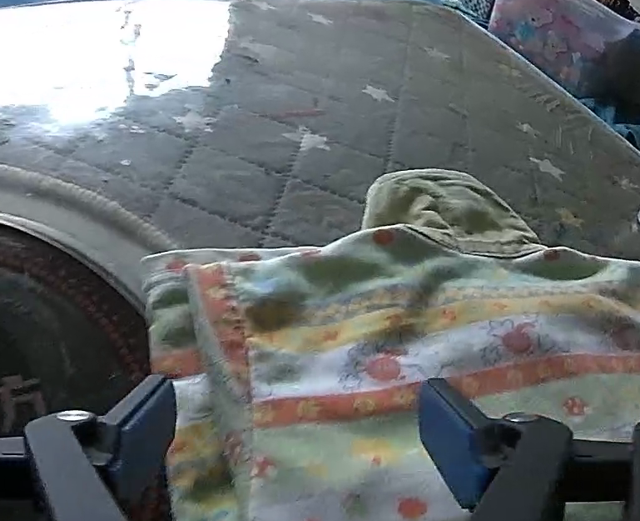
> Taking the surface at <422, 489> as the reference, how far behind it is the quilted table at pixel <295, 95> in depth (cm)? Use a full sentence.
In this image, the quilted table at pixel <295, 95> is behind the surface at <422, 489> by roughly 22.5 cm.
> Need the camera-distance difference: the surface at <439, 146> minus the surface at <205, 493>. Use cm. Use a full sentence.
Along the optical axis, the surface at <439, 146> is offset behind the surface at <205, 493> by 22.2 cm.
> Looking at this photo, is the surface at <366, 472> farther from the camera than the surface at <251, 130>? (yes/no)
No.
